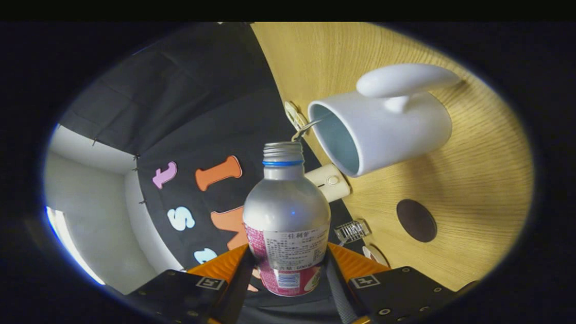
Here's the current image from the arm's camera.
Input: Left or right: which way does the white cup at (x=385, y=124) travel to reach the bottle in this shot?
A: left B: right
Output: A
Input: Is the bottle wider than 5in across?
A: Yes B: No
Output: B
Input: With respect to the picture, does the bottle head down or up to reach the white cup?
A: down B: up
Output: B
